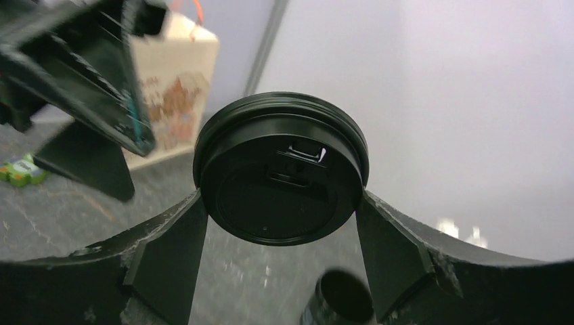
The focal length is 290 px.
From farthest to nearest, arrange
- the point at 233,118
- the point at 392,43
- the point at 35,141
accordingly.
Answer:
the point at 392,43
the point at 35,141
the point at 233,118

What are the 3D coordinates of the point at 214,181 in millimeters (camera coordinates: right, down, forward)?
(-31, 8, 129)

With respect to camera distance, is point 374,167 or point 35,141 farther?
point 374,167

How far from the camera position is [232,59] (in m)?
0.900

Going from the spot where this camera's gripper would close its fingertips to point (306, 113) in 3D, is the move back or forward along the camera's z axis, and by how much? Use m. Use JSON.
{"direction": "back", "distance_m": 0.028}

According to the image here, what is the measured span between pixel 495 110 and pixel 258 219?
2.054ft

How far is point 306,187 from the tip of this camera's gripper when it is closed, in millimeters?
21

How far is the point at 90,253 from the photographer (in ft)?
0.237

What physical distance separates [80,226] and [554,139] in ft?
2.698

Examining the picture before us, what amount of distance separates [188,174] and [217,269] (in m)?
0.237

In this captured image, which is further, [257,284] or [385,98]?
[385,98]

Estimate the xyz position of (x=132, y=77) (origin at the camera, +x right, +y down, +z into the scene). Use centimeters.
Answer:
(-9.3, -5.2, 17.7)

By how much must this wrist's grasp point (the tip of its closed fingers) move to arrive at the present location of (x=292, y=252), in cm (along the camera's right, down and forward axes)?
(1.4, 15.8, 42.3)

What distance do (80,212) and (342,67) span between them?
67.2cm

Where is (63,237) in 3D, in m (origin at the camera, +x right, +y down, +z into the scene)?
(-0.326, 0.110, 0.427)

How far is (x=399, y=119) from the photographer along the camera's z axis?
707 mm

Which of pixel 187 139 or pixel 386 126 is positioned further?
pixel 386 126

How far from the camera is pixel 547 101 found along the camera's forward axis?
1.724 feet

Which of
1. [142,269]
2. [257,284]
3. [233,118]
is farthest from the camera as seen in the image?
[257,284]

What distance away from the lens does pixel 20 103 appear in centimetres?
18.2

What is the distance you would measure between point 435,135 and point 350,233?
0.296 meters

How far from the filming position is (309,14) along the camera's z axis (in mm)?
829

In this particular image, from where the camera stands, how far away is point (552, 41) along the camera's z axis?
0.510m

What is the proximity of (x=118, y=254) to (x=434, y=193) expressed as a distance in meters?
0.720

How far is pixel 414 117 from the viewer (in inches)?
26.94

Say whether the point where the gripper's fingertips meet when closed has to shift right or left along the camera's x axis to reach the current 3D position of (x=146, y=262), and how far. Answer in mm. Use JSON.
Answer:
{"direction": "left", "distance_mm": 37}

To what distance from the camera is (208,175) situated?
0.419ft
